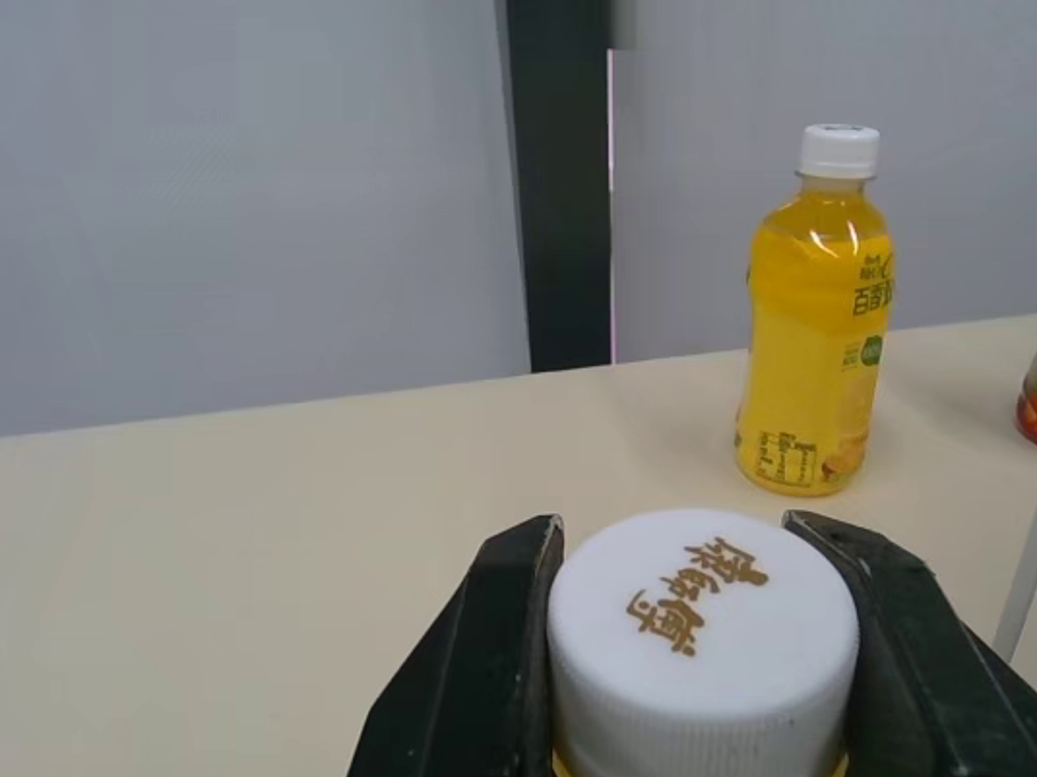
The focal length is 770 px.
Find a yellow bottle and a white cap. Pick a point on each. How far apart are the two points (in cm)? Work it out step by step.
Yellow bottle: pixel (822, 250), depth: about 30.1 cm
White cap: pixel (706, 630), depth: about 7.3 cm
Difference across the image: about 12.6 cm
Depth difference = 30.1 - 7.3 = 22.8 cm
Total distance = sqrt(difference across the image^2 + depth difference^2) = sqrt(12.6^2 + 22.8^2) = 26.0 cm
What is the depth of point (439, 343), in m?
0.597
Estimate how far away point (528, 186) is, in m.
0.531
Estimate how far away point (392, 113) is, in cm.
50.6
